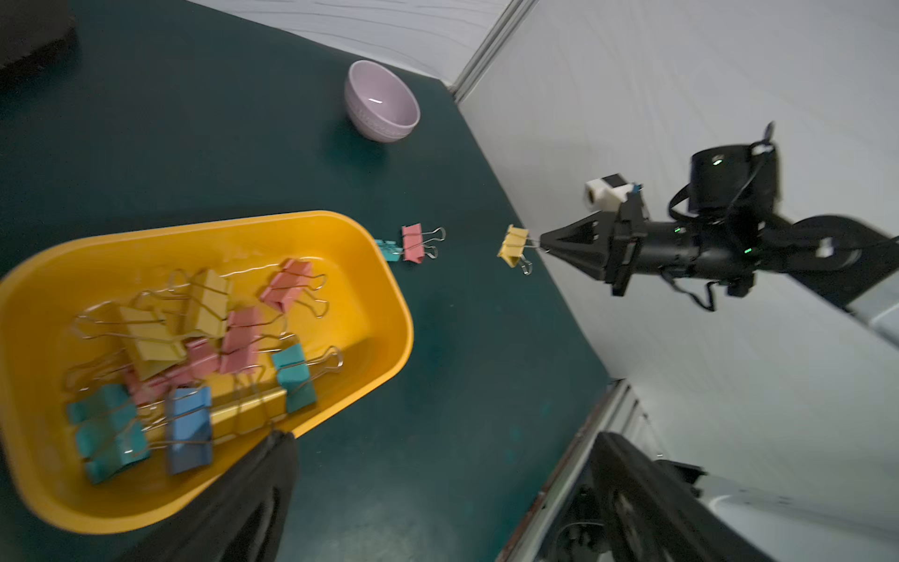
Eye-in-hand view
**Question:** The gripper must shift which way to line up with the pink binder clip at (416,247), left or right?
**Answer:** Left.

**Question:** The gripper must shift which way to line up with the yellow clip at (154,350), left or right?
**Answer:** Left.

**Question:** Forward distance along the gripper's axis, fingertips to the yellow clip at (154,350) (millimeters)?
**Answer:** Roughly 109mm.

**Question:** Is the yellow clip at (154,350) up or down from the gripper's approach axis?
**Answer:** Down.

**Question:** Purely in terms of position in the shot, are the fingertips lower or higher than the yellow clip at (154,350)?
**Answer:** Lower.

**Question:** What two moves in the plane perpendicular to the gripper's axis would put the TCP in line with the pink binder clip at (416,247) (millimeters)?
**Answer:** 38mm to the left, 80mm down.

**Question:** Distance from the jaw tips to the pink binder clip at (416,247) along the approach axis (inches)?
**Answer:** Roughly 13.4in.

